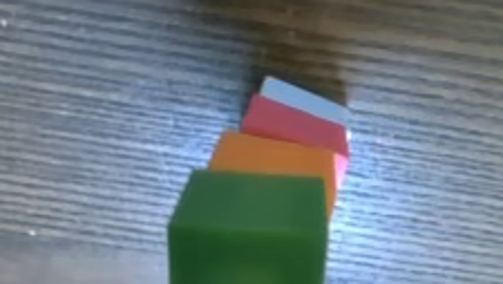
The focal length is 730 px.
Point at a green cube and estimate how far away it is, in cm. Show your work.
Pixel: (249, 218)
Edge pixels: (171, 263), (325, 263)
Size in the image = 325 - 171 = 154 px
Real size ~ 2.6 cm
Depth = focal length * real size / size in the image = 730 * 2.6 / 154 = 12.3 cm
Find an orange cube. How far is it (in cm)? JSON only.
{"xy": [244, 153], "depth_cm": 15.6}
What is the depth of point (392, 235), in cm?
23.0
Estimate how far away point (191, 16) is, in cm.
20.8
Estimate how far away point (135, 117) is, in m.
0.218
